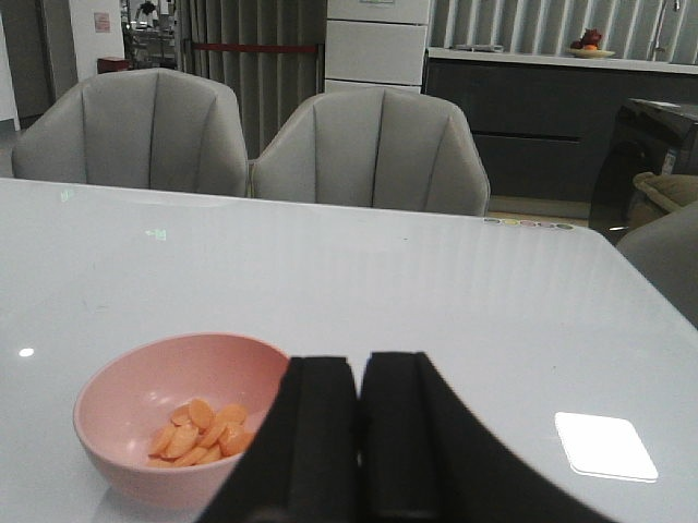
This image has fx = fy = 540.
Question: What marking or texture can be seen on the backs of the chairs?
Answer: The chair backs have vertical seam lines running down them.

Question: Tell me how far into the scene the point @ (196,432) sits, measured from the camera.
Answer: The distance from the camera to the point @ (196,432) is 36.2 centimeters.

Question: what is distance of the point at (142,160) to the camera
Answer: Relative to the camera, the point at (142,160) sits at a depth of 120.4 centimeters.

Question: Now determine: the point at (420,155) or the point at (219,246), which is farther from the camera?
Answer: In this photo, of the point at (420,155) and the point at (219,246), the more distant one is the point at (420,155).

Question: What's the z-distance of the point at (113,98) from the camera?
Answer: Looking through the camera, the point at (113,98) is about 117.5 centimeters away.

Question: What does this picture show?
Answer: A dark gripper reaches over a white table that holds a pink bowl of orange slices, with grey padded chairs and a kitchen-like counter behind it.

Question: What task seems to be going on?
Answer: The gripper may be about to handle the pink bowl or the orange pieces in it, but it isn't holding anything that can be seen, so the exact task isn't clear.

